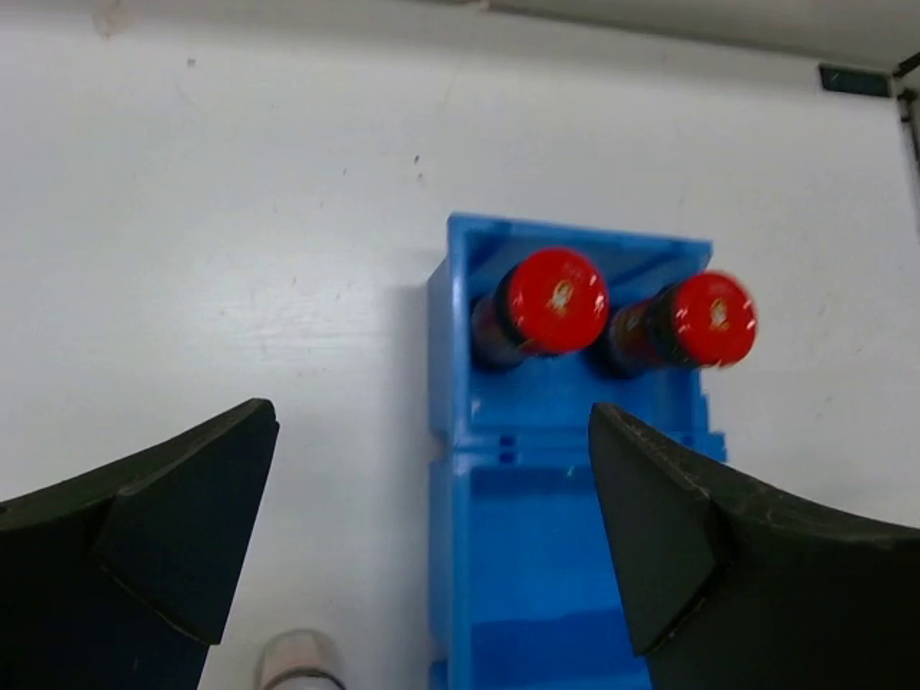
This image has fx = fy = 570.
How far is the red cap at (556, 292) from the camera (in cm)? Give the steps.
Actual size: about 6.3 cm
Edge pixels: (549, 248), (566, 350)
Apparent size = sqrt((566 - 549)^2 + (350 - 248)^2) = 103 px
Distance from the camera = focal length * actual size / apparent size = 570 * 6.3 / 103 = 34.9 cm
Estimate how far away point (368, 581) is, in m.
0.424
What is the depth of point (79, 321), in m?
0.396
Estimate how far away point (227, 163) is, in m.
0.439
